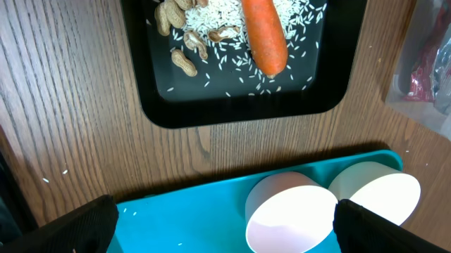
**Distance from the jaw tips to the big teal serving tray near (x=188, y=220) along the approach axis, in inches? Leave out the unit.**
5.7

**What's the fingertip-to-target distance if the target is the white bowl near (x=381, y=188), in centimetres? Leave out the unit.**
27.0

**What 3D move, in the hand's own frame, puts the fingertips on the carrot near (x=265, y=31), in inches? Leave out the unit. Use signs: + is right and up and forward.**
1.3, 2.4, 5.1

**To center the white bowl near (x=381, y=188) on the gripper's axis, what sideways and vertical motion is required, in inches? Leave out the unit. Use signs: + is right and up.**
7.6, -4.7

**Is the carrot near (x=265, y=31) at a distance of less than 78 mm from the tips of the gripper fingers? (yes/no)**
No

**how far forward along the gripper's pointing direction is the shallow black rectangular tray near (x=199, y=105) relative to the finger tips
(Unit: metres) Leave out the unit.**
0.144

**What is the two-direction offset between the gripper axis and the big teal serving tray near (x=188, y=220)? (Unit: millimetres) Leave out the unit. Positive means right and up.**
-49, -171

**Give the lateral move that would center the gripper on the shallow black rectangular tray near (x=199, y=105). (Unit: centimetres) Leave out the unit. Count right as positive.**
-2.6

